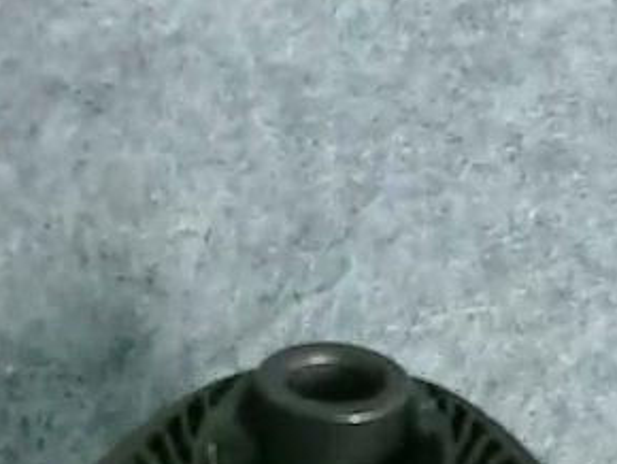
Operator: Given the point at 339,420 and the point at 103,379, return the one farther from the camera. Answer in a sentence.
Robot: The point at 103,379 is farther.
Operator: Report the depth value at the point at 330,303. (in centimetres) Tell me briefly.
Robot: Depth: 17.2 cm.
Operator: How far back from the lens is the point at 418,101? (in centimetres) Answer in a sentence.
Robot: The point at 418,101 sits about 18.4 cm away.
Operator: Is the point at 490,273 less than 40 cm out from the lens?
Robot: Yes.
